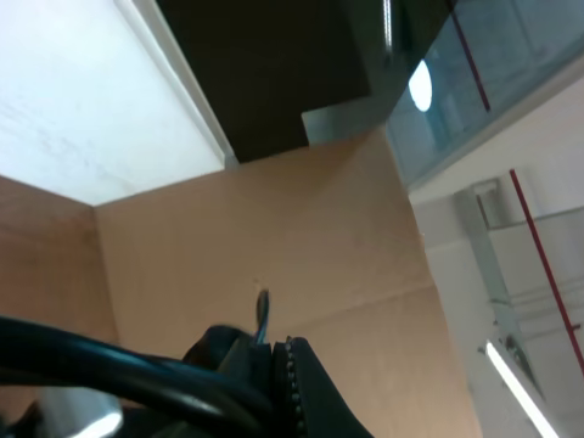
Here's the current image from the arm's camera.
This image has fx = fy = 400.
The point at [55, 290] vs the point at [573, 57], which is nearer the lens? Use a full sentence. Out of the point at [55, 290] and the point at [573, 57], closest to the camera is the point at [55, 290].
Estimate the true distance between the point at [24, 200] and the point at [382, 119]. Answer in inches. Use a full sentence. A string stretched from the point at [24, 200] to the point at [382, 119] would measure 34.6 inches.
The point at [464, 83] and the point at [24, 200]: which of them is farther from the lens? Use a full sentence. Ranking the point at [464, 83] and the point at [24, 200] by depth, the farther comes out as the point at [464, 83].
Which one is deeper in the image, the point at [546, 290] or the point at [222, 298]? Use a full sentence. As for the point at [222, 298] and the point at [546, 290], the farther away is the point at [546, 290].
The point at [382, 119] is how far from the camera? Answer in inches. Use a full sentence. In this image, the depth of the point at [382, 119] is roughly 43.4 inches.
